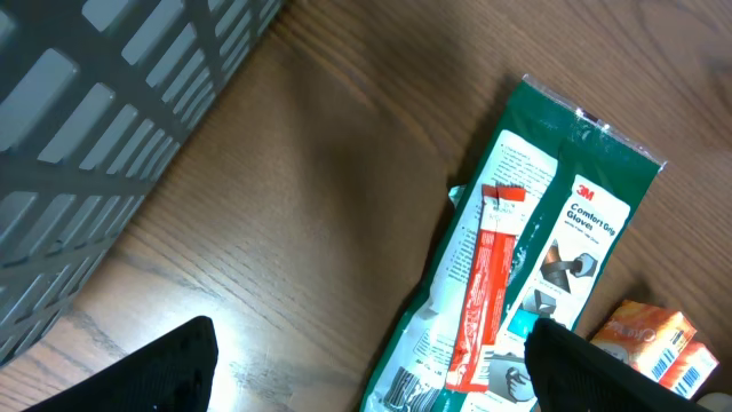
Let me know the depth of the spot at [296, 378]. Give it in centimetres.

27.2 cm.

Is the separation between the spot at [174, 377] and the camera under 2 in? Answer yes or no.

No.

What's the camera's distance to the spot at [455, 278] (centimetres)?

26.9 cm.

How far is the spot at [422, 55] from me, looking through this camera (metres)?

0.304 m.

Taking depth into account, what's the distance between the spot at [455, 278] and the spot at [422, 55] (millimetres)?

180 mm.

